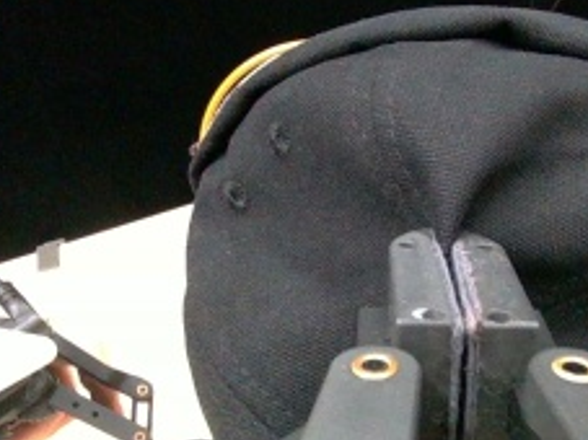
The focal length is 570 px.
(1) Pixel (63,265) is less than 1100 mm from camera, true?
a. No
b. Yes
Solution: b. Yes
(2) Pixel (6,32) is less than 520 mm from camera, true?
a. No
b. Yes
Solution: a. No
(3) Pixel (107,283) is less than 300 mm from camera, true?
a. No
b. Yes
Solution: a. No
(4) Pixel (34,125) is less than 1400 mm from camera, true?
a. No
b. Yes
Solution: b. Yes
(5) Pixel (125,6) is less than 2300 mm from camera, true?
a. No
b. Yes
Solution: b. Yes
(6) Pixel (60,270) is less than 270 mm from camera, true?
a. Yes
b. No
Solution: b. No
